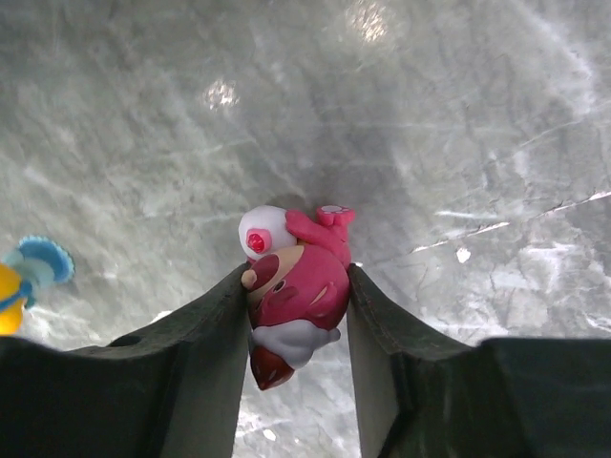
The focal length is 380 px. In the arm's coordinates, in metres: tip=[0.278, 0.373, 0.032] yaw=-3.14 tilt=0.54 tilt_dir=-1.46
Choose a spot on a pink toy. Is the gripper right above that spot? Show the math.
Pink toy: pixel (296, 281)
Where the gripper would land: (299, 273)
Error right in the picture ≈ 0.003 m
Error up in the picture ≈ 0.011 m, ignoring height (the point only appears below the landing spot because of the viewpoint)
Picture right, in the arm's axes = (cos(yaw), sin(yaw)) = (cos(-3.14), sin(-3.14)) = (-1.000, -0.002)
Picture up, in the arm's axes = (-sin(yaw), cos(yaw)) = (0.002, -1.000)
Move = error right × picture right + error up × picture up = 0.003 × (-1.000, -0.002) + 0.011 × (0.002, -1.000) = (-0.003, -0.011) m
New position = tip + move = (0.278, 0.373) + (-0.003, -0.011) = (0.275, 0.362) m
Length of the move = √((-0.003)² + (-0.011)²) = 0.011 m
Lined up (within 0.02 m)? 0.011 < 0.02, so yes
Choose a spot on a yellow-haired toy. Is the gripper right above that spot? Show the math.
Yellow-haired toy: pixel (39, 264)
Where the gripper would land: (299, 273)
Error right in the picture ≈ -0.115 m
Error up in the picture ≈ -0.004 m
Picture right, in the arm's axes = (cos(yaw), sin(yaw)) = (cos(-3.14), sin(-3.14)) = (-1.000, -0.002)
Picture up, in the arm's axes = (-sin(yaw), cos(yaw)) = (0.002, -1.000)
Move = error right × picture right + error up × picture up = -0.115 × (-1.000, -0.002) + (-0.004) × (0.002, -1.000) = (0.115, 0.004) m
New position = tip + move = (0.278, 0.373) + (0.115, 0.004) = (0.393, 0.377) m
Length of the move = √(0.115² + 0.004²) = 0.115 m
Lined up (within 0.02 m)? 0.115 ≥ 0.02, so no
